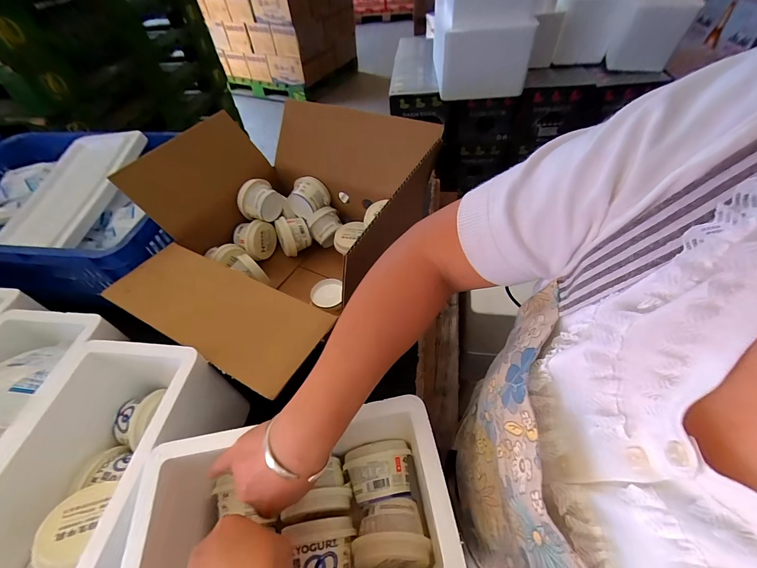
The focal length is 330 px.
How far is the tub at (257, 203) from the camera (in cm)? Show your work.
Edges: (236, 198), (284, 198)
Physical span ≈ 10.1 cm
Span in the image = 284 - 236 = 48 px
Depth = focal length * physical span / span in the image = 330 * 10.1 / 48 = 69.4 cm
